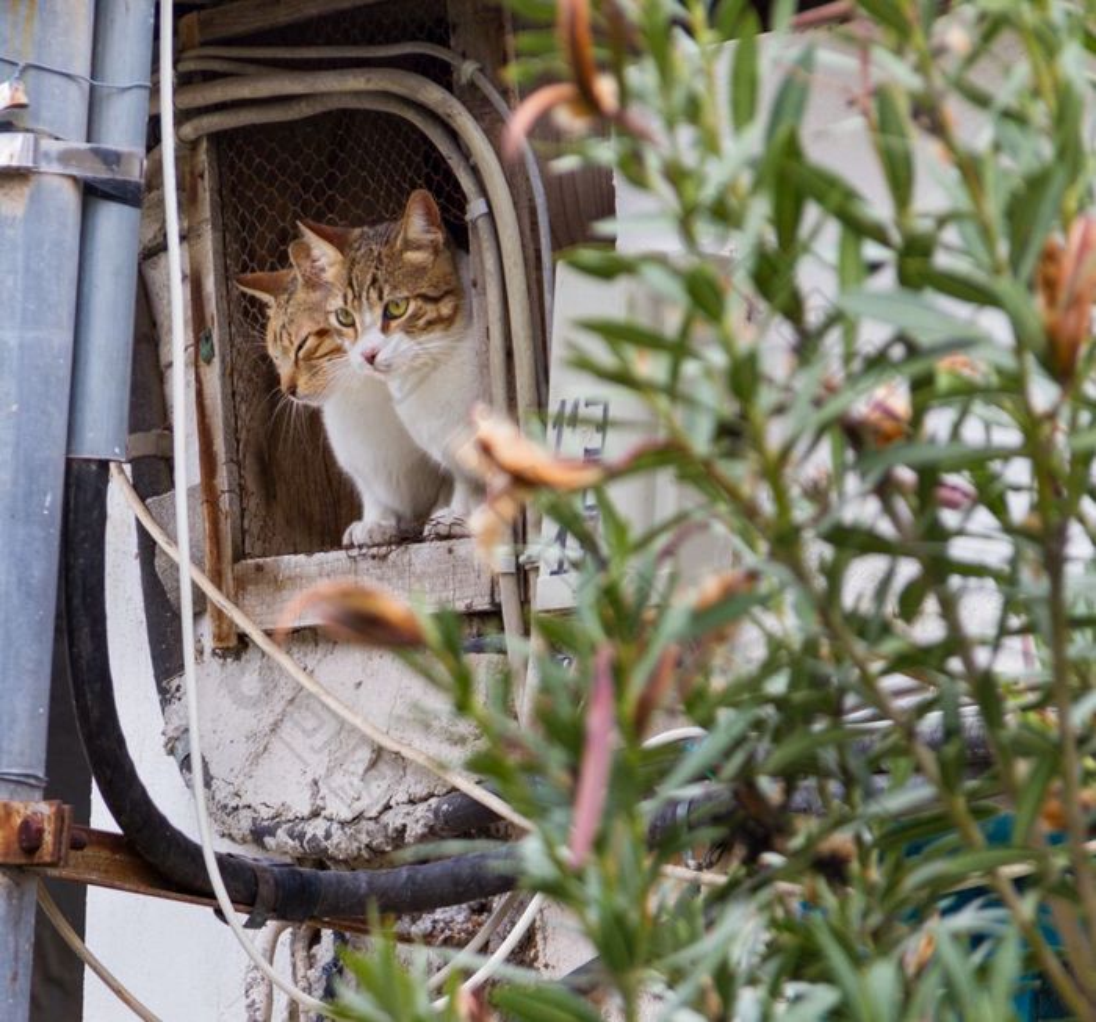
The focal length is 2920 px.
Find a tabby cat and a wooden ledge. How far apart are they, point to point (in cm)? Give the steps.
Tabby cat: at (411, 334), depth ≈ 273.2 cm
Wooden ledge: at (378, 567), depth ≈ 254.5 cm
Gap across the image ≈ 21.6 cm
Depth gap = 273.2 − 254.5 = 18.7 cm
Total distance = √(gap across the image² + depth gap²) = √(21.6² + 18.7²) = 28.6 cm
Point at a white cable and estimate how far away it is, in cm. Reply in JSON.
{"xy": [302, 675], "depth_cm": 241.3}
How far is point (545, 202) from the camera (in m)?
2.479
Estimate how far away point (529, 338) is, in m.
2.467
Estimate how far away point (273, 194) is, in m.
2.797
